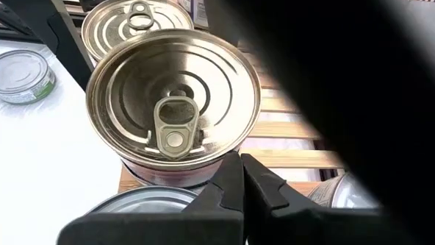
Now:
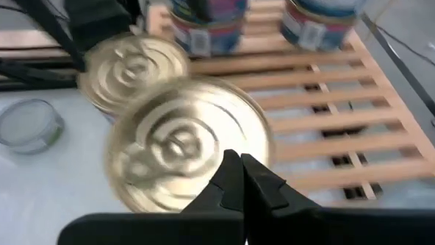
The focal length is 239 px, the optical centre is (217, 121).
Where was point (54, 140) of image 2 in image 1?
[44, 94]
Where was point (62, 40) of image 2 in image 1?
moved
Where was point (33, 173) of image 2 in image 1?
[19, 123]
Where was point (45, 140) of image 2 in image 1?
[34, 93]
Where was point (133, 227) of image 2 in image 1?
on the gripper
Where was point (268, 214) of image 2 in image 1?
on the gripper
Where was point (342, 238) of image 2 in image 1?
on the gripper
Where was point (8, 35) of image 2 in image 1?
out of view
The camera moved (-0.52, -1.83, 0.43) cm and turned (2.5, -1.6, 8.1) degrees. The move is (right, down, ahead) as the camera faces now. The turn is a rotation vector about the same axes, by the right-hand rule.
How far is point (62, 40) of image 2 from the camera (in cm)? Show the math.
Same point in image 1: it moved, so can't triangulate
Estimated depth ≈ 12.5 cm
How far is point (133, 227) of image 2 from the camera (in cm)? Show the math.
Same point in image 1: it moves with the camera, so can't triangulate
Estimated depth ≈ 3.5 cm
